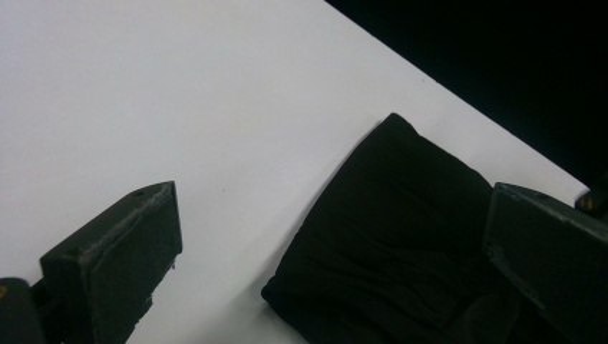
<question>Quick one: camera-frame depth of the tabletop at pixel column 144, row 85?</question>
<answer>Around 0.216 m.</answer>
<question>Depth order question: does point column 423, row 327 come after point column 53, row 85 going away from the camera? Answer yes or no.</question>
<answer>No.</answer>
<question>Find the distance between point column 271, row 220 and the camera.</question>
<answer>Around 0.181 m.</answer>
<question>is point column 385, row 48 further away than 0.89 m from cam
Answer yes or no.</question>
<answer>No.</answer>
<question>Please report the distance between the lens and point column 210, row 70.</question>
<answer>Around 0.257 m.</answer>
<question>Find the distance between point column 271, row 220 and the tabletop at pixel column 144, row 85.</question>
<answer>Around 0.133 m.</answer>
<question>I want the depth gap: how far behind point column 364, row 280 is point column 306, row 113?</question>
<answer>Around 0.100 m.</answer>
